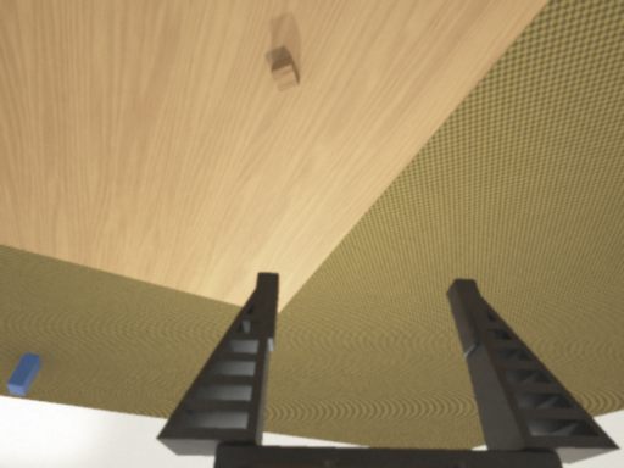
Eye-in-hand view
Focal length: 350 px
Checking: how far is the cube at pixel <285, 73> from my camera right now?
(A) 33.1 cm
(B) 9.1 cm
(C) 17.3 cm
=> (A) 33.1 cm
Looking at this photo, what's the depth of the spot at pixel <283, 126>?
(A) 79.2 cm
(B) 158.7 cm
(C) 39.5 cm
=> (C) 39.5 cm
How much more distant from the viewpoint is the spot at pixel <324, 228> than the spot at pixel <284, 168>?
(A) 4.2 cm
(B) 8.0 cm
=> (B) 8.0 cm
Estimate the camera's range to the spot at pixel <34, 95>.
(A) 18.9 cm
(B) 37.2 cm
(C) 73.2 cm
(D) 9.6 cm
=> (B) 37.2 cm
Who is nearer to the camera, the spot at pixel <607, 150> or the spot at pixel <521, 447>?
(A) the spot at pixel <607, 150>
(B) the spot at pixel <521, 447>
=> (B) the spot at pixel <521, 447>
How far back from the lens is the spot at pixel <183, 328>?
(A) 344.5 cm
(B) 160.6 cm
(C) 235.2 cm
(D) 504.5 cm
=> (C) 235.2 cm
